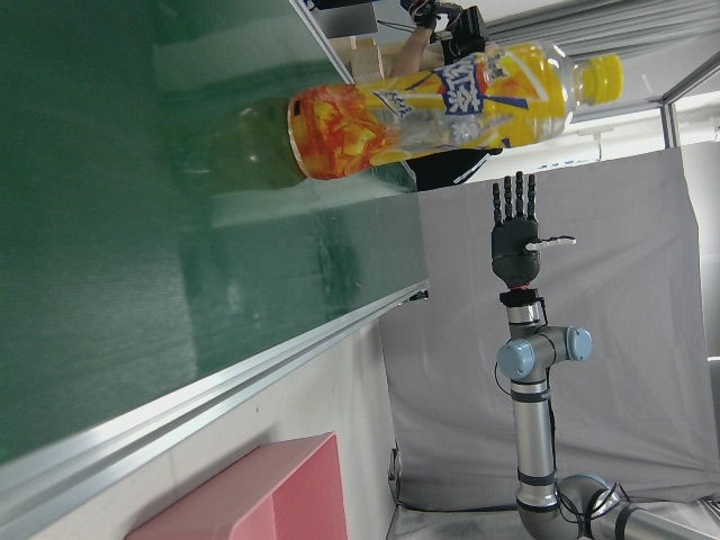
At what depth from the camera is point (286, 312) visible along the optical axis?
0.32 meters

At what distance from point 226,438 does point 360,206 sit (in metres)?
0.32

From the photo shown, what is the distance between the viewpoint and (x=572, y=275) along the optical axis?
153.5 cm

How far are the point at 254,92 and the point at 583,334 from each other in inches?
40.29

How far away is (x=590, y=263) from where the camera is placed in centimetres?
152.2

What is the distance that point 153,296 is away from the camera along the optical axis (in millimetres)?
187

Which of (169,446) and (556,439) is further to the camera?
(556,439)

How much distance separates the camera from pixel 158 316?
18.8 cm

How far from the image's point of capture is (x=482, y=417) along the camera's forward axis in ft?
5.21

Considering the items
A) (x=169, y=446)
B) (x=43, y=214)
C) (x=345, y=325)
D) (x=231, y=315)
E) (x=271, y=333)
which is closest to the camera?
(x=43, y=214)

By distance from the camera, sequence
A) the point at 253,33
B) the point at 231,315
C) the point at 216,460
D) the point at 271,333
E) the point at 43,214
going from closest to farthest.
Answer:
1. the point at 43,214
2. the point at 231,315
3. the point at 271,333
4. the point at 253,33
5. the point at 216,460

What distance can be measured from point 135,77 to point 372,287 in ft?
1.44

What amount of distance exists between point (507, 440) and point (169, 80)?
157.5cm

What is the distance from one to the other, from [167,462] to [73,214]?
416mm

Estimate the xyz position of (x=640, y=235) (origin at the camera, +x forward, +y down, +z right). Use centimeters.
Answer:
(148.6, -9.7, 79.9)

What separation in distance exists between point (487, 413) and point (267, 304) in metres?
1.43

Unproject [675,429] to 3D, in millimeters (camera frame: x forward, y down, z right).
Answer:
(1478, 456, 896)

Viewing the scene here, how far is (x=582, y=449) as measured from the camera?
153.0 cm

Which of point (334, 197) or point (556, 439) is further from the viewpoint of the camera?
point (556, 439)

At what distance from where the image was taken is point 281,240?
0.33 m

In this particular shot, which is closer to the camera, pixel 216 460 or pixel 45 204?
pixel 45 204

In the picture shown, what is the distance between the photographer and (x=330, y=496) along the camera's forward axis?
0.70 metres

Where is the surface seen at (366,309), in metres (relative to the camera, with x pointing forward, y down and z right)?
(0.551, 0.043, 0.005)
